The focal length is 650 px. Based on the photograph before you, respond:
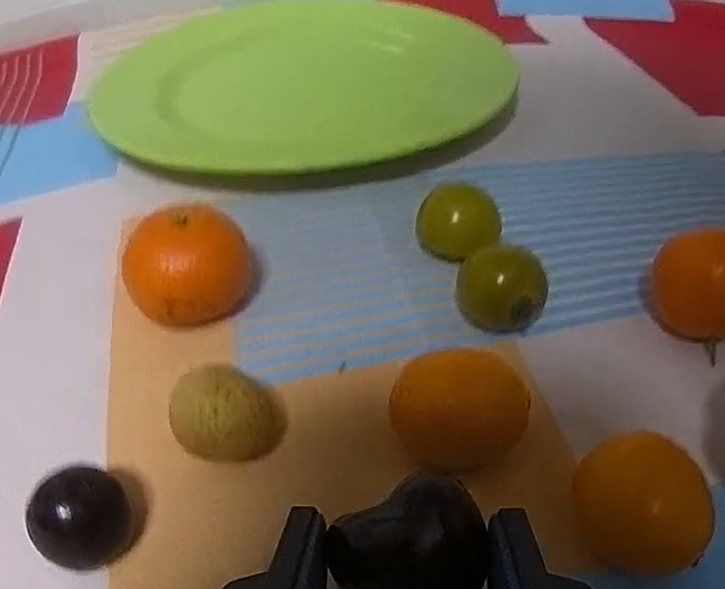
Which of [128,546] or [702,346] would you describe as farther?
[702,346]

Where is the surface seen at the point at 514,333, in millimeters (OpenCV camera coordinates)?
(48, 12, 200)

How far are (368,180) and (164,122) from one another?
106 millimetres

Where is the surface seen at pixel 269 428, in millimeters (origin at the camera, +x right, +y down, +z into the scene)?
(-25, 35, 165)

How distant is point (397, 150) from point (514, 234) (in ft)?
0.186

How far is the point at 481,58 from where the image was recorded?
0.327m

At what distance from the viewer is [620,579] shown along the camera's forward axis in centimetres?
13.8

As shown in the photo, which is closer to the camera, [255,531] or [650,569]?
[650,569]

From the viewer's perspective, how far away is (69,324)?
20.8 cm

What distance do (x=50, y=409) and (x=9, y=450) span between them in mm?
19

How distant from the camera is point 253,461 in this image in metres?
0.167

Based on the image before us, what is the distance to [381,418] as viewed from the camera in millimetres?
177

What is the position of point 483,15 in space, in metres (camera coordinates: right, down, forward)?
(0.081, -0.198, 0.416)

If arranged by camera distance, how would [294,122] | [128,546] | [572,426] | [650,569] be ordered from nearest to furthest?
[650,569] < [128,546] < [572,426] < [294,122]

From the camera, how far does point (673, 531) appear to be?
124 mm

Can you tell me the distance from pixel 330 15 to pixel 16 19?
220 millimetres

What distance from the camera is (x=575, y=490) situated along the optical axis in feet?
0.462

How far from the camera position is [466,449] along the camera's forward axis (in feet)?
0.497

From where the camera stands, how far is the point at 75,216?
257 millimetres

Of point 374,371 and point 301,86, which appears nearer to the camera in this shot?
point 374,371

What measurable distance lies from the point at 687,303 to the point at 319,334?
0.116 metres

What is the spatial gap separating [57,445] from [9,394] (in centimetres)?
3.1

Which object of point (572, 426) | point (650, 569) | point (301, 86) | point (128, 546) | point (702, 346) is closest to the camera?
point (650, 569)
